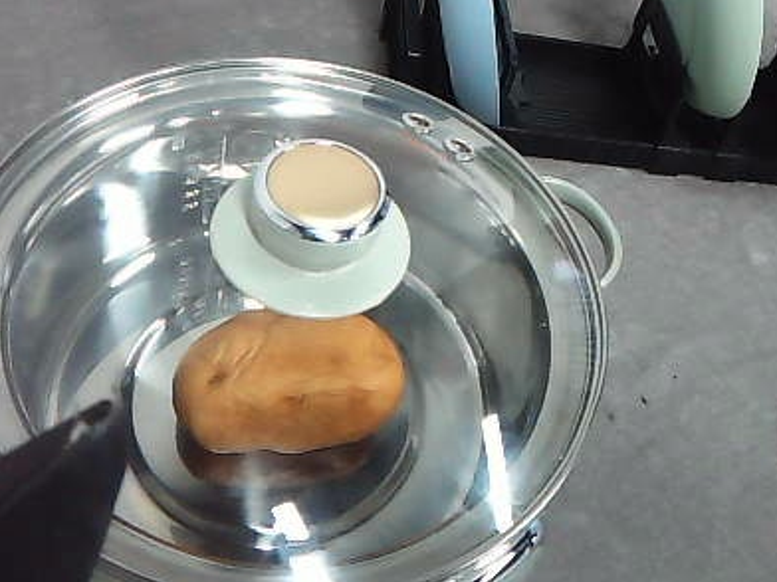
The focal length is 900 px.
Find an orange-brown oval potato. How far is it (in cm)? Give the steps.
Location: (264, 383)
Endpoints: (175, 382), (403, 382)
Size in the image = 403 - 175 = 228 px
True size ~ 9.2 cm
Depth = focal length * true size / size in the image = 900 * 9.2 / 228 = 36.3 cm
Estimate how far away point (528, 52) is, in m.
0.69
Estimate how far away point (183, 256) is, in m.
0.43
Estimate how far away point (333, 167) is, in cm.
31.0
